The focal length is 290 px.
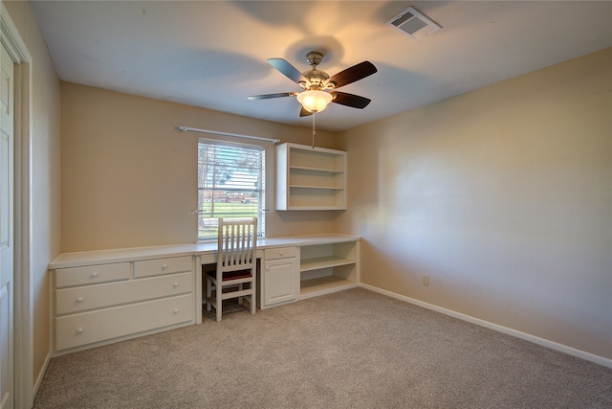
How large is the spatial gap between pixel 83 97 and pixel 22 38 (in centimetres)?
150

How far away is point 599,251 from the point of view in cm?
227

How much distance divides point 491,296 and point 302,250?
2.44m

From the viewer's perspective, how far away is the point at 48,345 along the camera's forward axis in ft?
7.50

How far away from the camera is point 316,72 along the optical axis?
229 centimetres

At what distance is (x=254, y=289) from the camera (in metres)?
3.29

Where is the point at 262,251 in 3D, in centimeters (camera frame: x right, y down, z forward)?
(-52, 56, 343)

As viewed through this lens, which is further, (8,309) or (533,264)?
(533,264)

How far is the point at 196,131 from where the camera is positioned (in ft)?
11.6

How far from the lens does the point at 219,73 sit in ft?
8.62

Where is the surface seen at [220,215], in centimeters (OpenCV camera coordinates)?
(-111, 14, 375)

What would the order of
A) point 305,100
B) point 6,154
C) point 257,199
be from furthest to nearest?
1. point 257,199
2. point 305,100
3. point 6,154

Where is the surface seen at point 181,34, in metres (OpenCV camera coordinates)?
(-0.88, -1.20, 2.04)

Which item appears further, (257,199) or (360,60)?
(257,199)

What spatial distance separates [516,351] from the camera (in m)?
2.44

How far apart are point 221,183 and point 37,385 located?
2.45m

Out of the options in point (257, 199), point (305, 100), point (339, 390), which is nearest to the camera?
point (339, 390)

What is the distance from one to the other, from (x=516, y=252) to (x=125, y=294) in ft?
11.9

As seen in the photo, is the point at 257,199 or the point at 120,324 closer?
the point at 120,324

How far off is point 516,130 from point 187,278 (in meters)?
3.51

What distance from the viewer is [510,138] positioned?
2756mm

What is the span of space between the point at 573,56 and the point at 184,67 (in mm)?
3243

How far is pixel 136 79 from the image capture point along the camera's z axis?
275cm
